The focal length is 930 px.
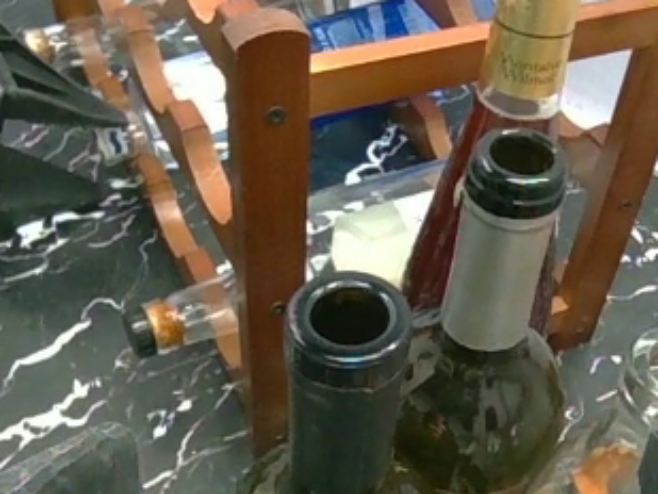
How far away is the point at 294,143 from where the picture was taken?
14.81 inches

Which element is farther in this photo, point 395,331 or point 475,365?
point 475,365

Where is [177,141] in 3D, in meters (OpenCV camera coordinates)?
(-0.077, -0.053, 0.500)

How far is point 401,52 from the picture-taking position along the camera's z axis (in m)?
0.373

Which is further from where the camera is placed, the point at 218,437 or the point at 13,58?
the point at 13,58

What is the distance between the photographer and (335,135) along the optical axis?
73.9 cm

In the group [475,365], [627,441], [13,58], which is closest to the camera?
[627,441]

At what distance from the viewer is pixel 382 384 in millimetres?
212

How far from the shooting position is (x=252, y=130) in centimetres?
36.5

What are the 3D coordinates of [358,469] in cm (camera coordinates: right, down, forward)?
(0.8, 5.8, 23.6)

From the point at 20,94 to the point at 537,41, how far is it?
1.176 feet

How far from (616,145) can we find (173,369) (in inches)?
11.41

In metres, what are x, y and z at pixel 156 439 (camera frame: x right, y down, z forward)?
(-0.096, 0.110, 0.531)

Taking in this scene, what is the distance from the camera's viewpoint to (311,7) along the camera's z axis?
76.0cm

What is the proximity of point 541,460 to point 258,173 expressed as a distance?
15.9cm

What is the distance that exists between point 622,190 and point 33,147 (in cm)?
43.4

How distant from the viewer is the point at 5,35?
0.617 m

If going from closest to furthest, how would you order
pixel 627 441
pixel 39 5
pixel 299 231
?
pixel 627 441 → pixel 299 231 → pixel 39 5

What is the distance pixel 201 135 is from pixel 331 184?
21.7 cm

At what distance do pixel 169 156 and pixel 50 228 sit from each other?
93 mm

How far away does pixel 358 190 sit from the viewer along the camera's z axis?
59.7 cm

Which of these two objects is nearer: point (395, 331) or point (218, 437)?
point (395, 331)

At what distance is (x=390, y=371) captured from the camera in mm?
212
